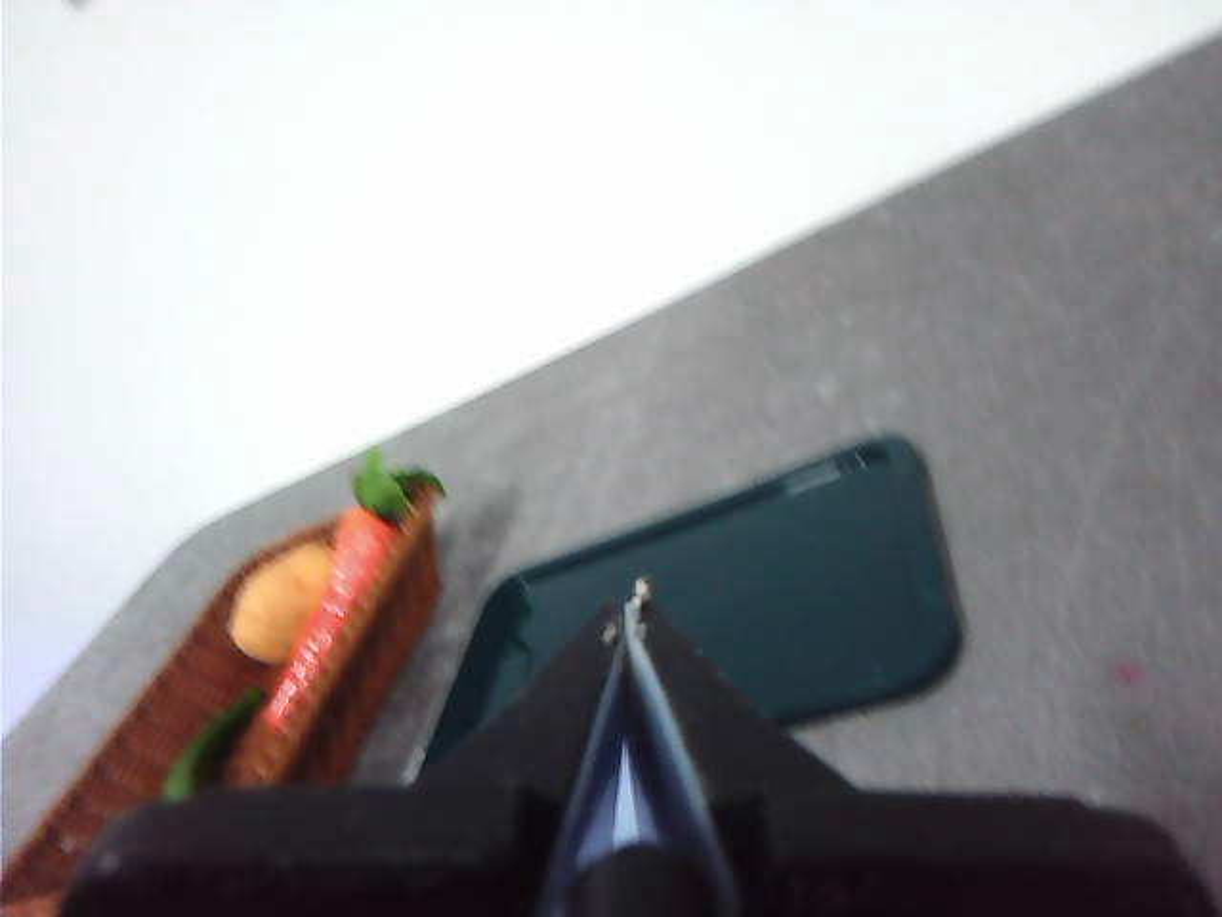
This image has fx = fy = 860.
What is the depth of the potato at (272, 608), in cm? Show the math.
Actual size ≈ 7.5 cm
Edge pixels: (250, 653), (304, 546)
Apparent size = √((304 - 250)² + (653 - 546)²) = 120 px
Distance from the camera = focal length × actual size / apparent size = 860 × 7.5 / 120 = 53.8 cm
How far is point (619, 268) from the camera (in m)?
0.778
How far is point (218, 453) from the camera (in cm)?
97.2
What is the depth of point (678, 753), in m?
0.086
